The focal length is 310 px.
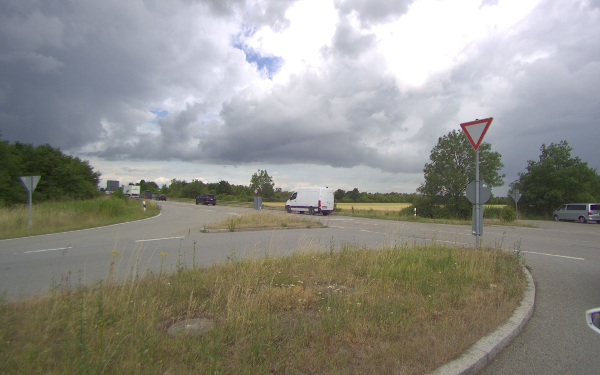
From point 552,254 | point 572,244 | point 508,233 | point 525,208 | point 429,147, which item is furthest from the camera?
point 525,208

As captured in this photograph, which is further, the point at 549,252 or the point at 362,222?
the point at 362,222

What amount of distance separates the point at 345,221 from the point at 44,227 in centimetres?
1400

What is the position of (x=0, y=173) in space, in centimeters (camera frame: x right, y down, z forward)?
(-2153, -112, 2193)

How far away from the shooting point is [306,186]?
30139 mm

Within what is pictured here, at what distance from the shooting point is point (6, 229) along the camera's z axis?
11626 mm

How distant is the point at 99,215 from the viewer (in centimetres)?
1841

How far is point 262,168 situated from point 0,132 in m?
36.9

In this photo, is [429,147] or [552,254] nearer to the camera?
[552,254]

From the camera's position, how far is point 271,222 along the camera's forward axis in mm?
13573

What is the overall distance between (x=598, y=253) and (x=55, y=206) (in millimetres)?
24026

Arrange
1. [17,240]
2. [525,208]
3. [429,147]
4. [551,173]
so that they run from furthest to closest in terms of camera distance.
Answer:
[525,208]
[551,173]
[429,147]
[17,240]

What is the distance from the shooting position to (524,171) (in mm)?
44420

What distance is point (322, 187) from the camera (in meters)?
28.3

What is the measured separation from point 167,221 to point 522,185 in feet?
140

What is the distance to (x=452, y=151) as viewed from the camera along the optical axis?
30.4 metres

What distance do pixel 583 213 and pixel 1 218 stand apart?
45754mm

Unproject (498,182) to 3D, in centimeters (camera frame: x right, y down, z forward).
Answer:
(1846, -62, 2897)

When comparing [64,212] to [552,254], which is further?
[64,212]

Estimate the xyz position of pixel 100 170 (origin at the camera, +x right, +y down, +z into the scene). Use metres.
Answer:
(-23.97, -2.20, 36.53)

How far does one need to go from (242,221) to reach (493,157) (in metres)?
28.7

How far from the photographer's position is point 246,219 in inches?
550

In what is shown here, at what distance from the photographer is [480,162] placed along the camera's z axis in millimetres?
31731
